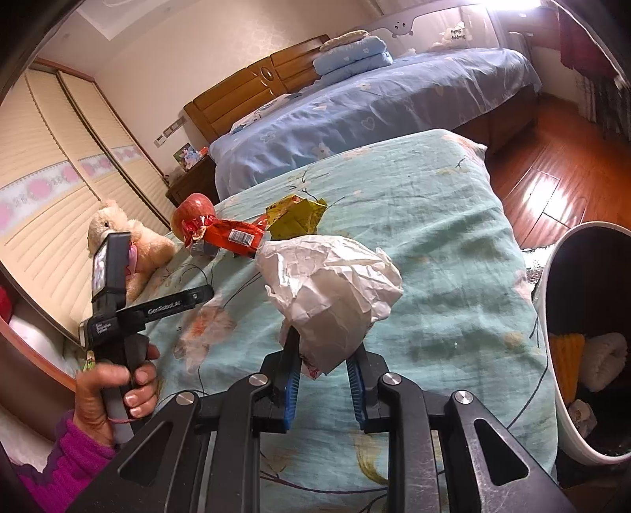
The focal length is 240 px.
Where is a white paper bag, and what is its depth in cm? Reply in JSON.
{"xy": [331, 287], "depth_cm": 8.7}
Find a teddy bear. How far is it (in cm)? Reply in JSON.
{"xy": [152, 250], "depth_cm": 42.2}
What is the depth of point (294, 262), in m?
0.096
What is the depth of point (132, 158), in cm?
143.9
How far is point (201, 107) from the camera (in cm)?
175.4
